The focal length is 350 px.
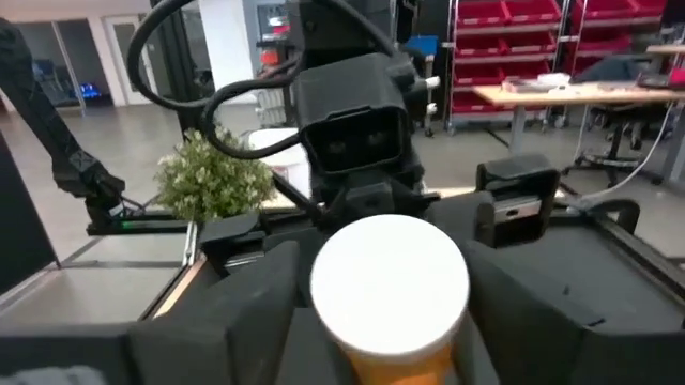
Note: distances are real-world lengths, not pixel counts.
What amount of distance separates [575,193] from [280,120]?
90.18 inches

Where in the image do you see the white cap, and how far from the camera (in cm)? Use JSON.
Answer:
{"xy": [391, 282], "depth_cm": 8.9}

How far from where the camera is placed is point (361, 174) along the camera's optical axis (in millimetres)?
180

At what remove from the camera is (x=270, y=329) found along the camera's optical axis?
0.255ft

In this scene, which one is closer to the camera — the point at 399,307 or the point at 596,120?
the point at 399,307

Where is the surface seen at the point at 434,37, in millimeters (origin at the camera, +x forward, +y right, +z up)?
(3874, 1005, 1752)

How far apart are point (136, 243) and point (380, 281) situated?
262.8cm

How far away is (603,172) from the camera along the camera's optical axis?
2.845 meters

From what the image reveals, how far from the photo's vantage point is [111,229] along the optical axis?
716 mm

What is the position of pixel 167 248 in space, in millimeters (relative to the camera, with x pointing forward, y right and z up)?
(2204, -1130, -350)

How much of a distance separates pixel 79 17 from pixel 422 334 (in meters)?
6.234

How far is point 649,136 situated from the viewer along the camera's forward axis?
2.901 meters

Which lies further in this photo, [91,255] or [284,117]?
[284,117]

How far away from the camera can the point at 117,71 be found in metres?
4.879

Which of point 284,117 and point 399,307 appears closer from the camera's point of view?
point 399,307

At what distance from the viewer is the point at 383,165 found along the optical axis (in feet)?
0.587

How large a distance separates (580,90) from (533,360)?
9.441 ft

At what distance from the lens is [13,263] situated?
1834 mm
